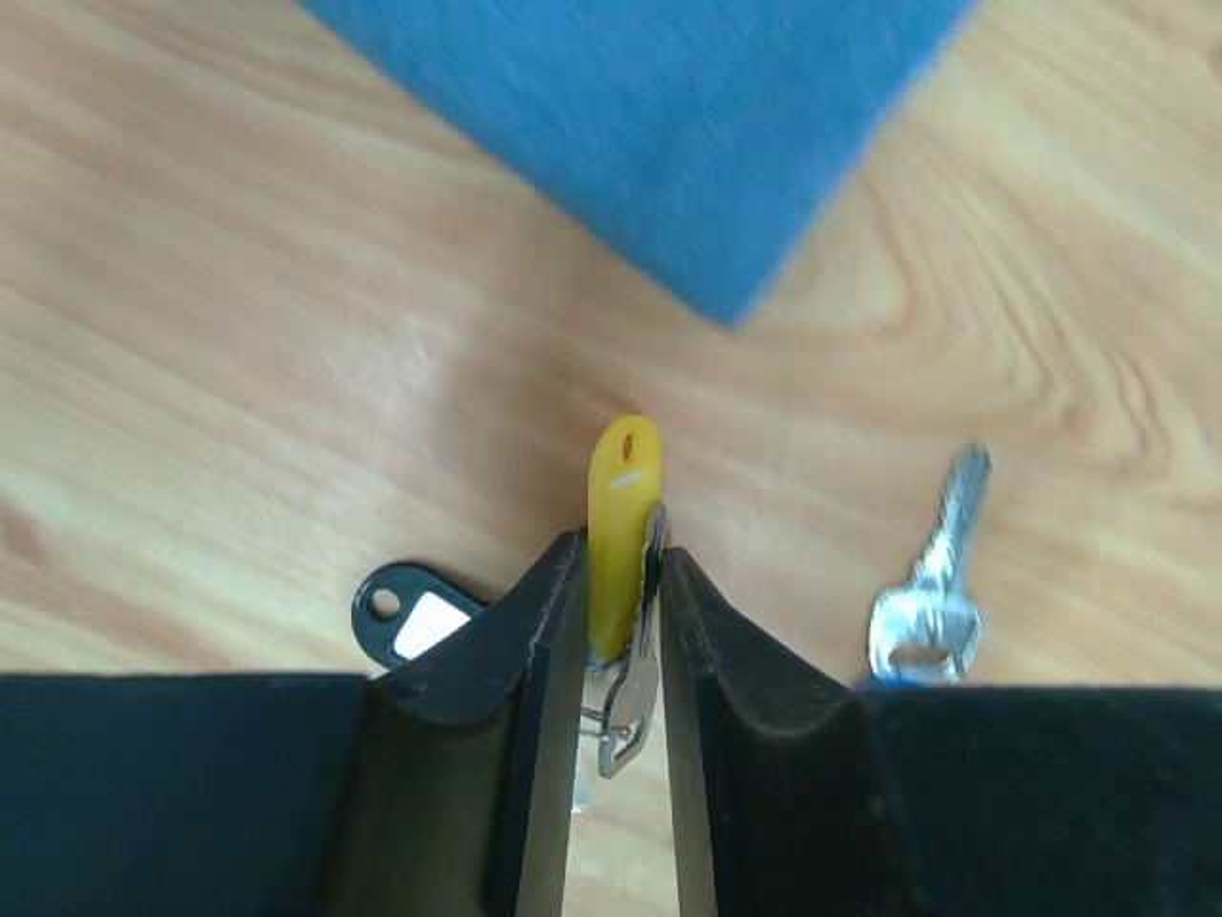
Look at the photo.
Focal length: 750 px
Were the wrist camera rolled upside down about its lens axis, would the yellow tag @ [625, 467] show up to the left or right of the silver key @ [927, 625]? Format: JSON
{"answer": "right"}
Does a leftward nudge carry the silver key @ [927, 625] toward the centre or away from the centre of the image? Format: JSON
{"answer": "toward the centre"}
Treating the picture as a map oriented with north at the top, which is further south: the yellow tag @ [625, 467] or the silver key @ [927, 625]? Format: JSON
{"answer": "the silver key"}
